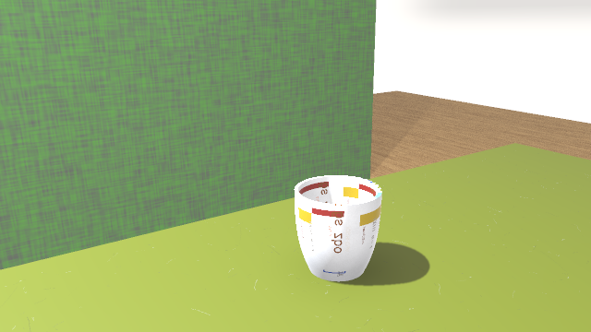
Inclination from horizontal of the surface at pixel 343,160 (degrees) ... 90
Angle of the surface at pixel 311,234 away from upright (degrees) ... 5
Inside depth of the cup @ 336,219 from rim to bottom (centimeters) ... 6.6
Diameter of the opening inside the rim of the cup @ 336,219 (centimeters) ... 6.3
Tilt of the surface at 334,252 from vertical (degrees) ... 10
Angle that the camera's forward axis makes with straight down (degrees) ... 73
